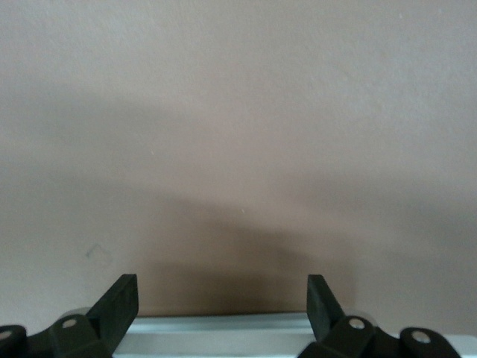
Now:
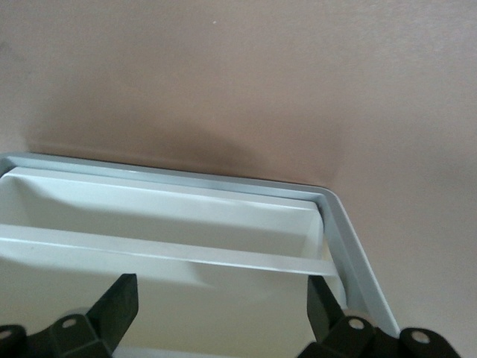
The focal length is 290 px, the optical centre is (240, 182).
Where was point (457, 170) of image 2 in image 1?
[454, 281]
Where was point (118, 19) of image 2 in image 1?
[177, 219]
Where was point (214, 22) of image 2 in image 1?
[243, 211]
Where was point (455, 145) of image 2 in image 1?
[444, 263]
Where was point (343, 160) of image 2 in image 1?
[358, 288]
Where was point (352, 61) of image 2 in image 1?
[346, 220]
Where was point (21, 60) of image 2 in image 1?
[108, 253]
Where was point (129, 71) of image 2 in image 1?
[185, 249]
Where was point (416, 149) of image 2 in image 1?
[414, 270]
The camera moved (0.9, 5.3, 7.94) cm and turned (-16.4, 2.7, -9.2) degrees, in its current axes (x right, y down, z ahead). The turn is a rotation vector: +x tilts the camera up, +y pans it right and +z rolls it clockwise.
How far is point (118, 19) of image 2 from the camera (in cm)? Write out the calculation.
Same point in image 1: (177, 219)
Lens distortion: small
Corrected for the turn = (177, 219) rotated by (16.4, -2.7, 9.2) degrees = (163, 124)
Shift in y = 124 - 19 = 105 px
Pixels from centre = 124 - 182 = -58 px
Depth = (focal length × move down - pixels from centre × move ahead) / shift = (290 × 5.3 - (-58) × 7.94) / 105 = (1537 - (-460.52)) / 105 = 1997.52 / 105 = 19.0 cm
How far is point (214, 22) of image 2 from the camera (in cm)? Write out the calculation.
Same point in image 1: (243, 211)
Lens distortion: small
Corrected for the turn = (243, 211) rotated by (16.4, -2.7, 9.2) degrees = (231, 127)
Shift in y = 127 - 22 = 105 px
Pixels from centre = 127 - 182 = -55 px
Depth = (focal length × move down - pixels from centre × move ahead) / shift = (290 × 5.3 - (-55) × 7.94) / 105 = (1537 - (-436.7)) / 105 = 1973.7 / 105 = 18.8 cm
